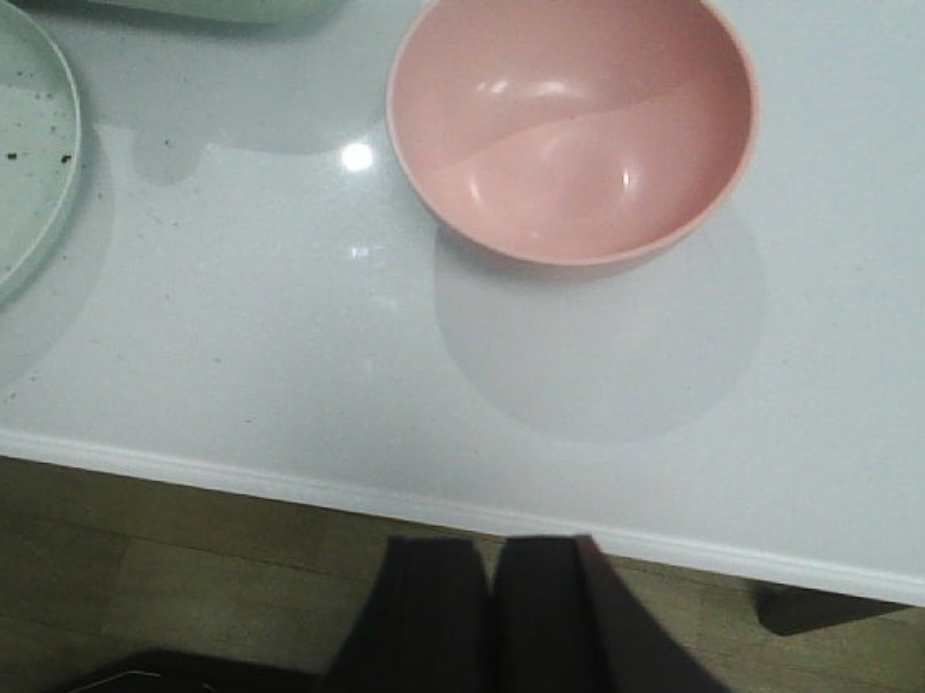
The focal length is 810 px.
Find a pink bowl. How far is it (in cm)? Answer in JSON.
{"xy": [571, 131], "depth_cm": 35.6}
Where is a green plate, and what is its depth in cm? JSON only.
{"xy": [14, 98], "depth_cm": 36.6}
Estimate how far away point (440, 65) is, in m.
0.33
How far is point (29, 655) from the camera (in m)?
1.05
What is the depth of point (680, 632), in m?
1.04
